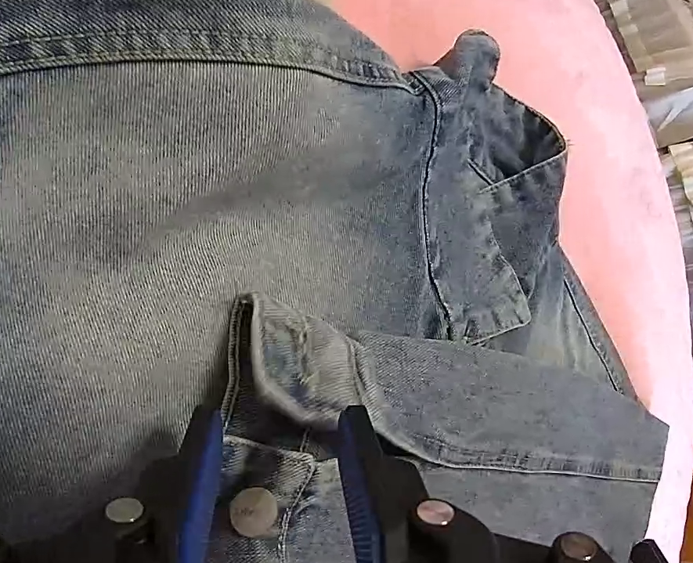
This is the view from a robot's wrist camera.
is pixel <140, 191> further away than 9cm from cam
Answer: Yes
